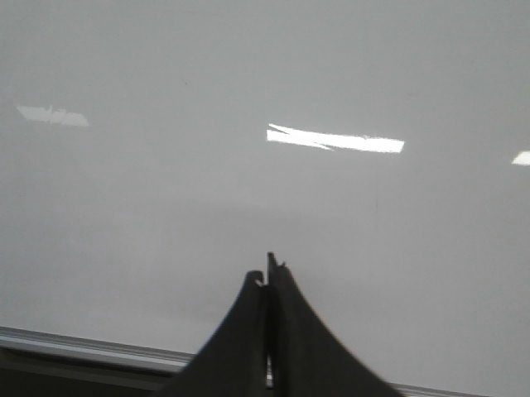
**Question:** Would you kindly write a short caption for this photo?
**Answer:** Dark gripper before a glossy, pale surface

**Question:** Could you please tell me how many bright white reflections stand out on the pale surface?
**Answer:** Three bright reflections stand out on the surface.

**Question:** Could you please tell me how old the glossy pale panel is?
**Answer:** I'm sorry, but the panel's age can't be determined from this photo.

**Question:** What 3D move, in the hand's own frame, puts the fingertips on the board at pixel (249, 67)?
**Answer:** 0.016 meters to the left; 0.046 meters up; 0.267 meters forward

